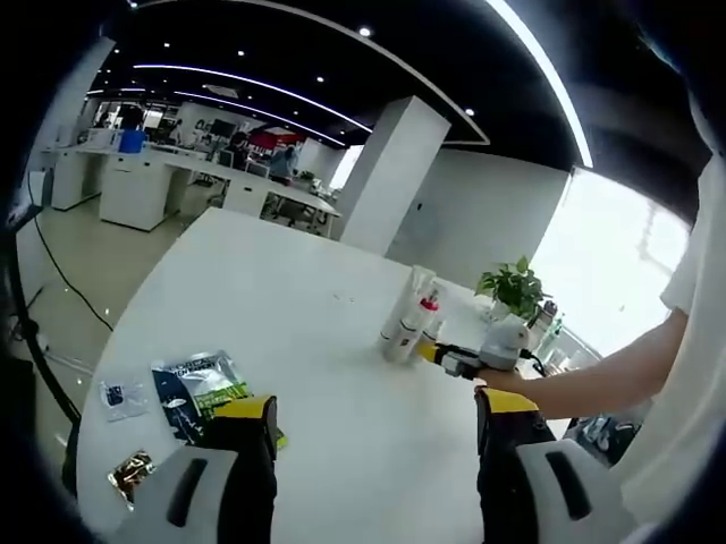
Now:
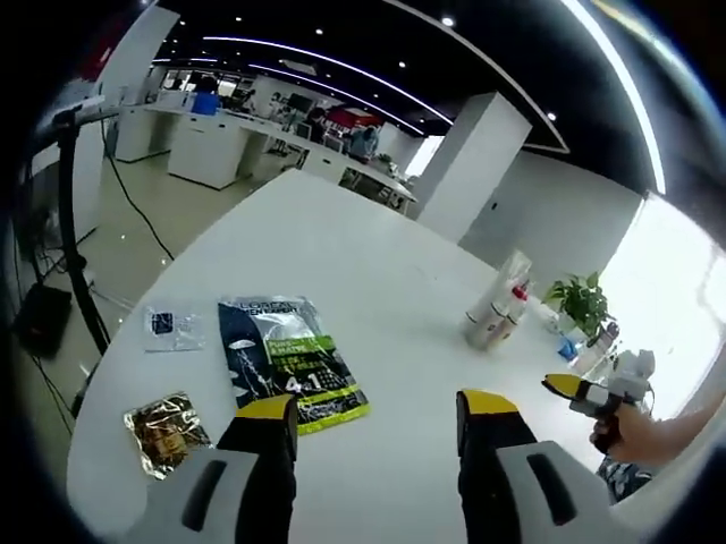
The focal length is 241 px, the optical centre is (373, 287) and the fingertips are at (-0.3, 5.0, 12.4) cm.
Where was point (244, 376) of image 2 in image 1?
[182, 429]
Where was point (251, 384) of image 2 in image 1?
[188, 435]
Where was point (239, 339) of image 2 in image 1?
[173, 399]
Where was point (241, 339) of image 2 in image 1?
[174, 398]
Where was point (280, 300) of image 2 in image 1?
[201, 358]
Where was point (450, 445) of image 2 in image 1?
[379, 462]
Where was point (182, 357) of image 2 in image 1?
[134, 421]
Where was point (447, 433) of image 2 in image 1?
[372, 451]
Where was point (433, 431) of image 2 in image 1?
[358, 451]
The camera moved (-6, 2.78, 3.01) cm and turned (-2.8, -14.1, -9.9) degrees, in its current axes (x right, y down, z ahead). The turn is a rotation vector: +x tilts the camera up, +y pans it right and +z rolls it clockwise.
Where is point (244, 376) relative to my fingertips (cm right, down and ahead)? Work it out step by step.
Same point in image 1: (182, 429)
Lens distortion: too large to triangulate
Estimated depth ≈ 16.7 cm
Right of the camera ≈ -10.7 cm
Down from the camera ≈ 7.3 cm
From the fingertips = (right, down, depth) − fingertips = (-10.7, 7.3, 16.7) − (-0.3, 5.0, 12.4) = (-10.4, 2.3, 4.3) cm
Between the fingers? no
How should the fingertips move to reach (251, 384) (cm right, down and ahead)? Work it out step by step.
Same point in image 1: (188, 435)
Lens distortion: too large to triangulate
Estimated depth ≈ 16.5 cm
Right of the camera ≈ -9.9 cm
Down from the camera ≈ 7.9 cm
From the fingertips = (right, down, depth) − fingertips = (-9.9, 7.9, 16.5) − (-0.3, 5.0, 12.4) = (-9.6, 2.9, 4.1) cm
Between the fingers? no
